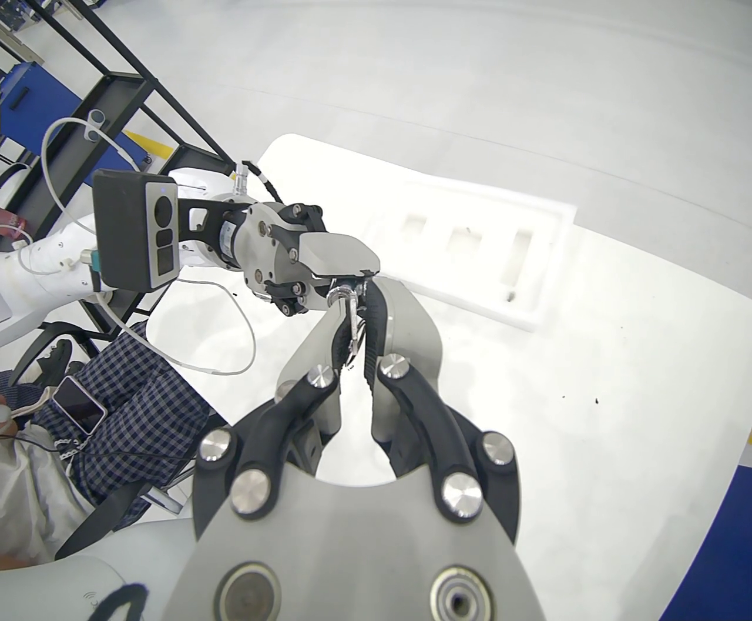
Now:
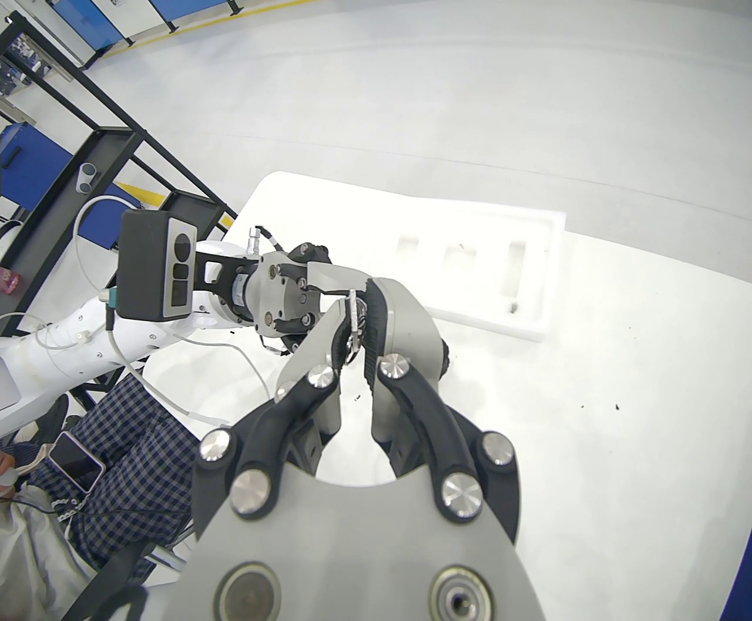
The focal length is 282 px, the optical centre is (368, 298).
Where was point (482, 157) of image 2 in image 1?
[503, 137]
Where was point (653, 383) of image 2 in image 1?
[636, 382]
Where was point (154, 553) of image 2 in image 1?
[149, 494]
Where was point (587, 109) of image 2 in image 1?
[618, 97]
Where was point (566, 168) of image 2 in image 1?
[587, 157]
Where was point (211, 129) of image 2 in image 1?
[224, 81]
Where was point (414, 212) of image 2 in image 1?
[424, 190]
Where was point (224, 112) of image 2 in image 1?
[238, 63]
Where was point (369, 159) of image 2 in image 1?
[386, 127]
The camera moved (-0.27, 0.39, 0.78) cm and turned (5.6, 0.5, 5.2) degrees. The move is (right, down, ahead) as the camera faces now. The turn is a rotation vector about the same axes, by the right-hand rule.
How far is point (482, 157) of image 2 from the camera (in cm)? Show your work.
Same point in image 1: (503, 137)
Lens distortion: small
Corrected for the turn = (503, 137) rotated by (-5.6, -0.5, -5.2) degrees = (480, 162)
Parallax in y = 162 - 157 = 5 px, too small to triangulate
Depth ≈ 125.7 cm
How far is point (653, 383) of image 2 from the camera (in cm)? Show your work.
Same point in image 1: (636, 382)
Lens distortion: too large to triangulate
Depth ≈ 35.0 cm
